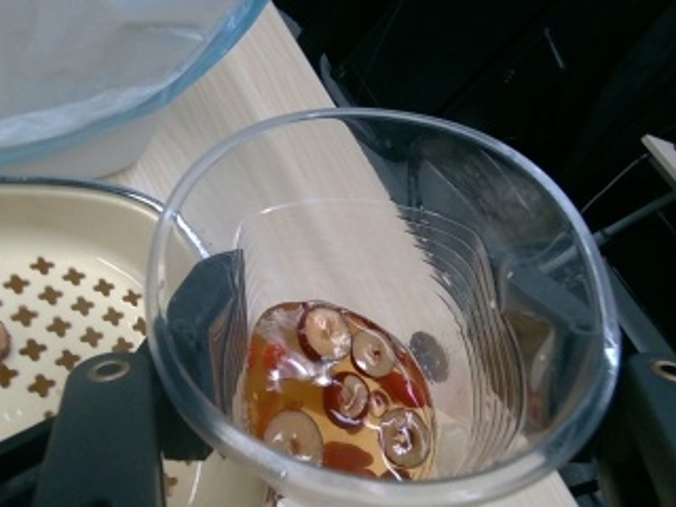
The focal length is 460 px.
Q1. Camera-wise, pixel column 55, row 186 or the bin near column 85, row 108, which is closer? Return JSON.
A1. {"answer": "pixel column 55, row 186"}

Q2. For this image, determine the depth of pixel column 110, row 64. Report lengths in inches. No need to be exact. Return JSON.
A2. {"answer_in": 8}

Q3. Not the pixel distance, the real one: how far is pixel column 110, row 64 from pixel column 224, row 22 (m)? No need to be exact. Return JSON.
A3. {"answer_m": 0.06}

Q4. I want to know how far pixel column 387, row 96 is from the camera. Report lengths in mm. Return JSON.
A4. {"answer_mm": 1771}

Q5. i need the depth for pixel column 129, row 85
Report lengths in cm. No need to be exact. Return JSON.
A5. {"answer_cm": 22}

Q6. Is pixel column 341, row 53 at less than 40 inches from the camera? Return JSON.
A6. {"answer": false}

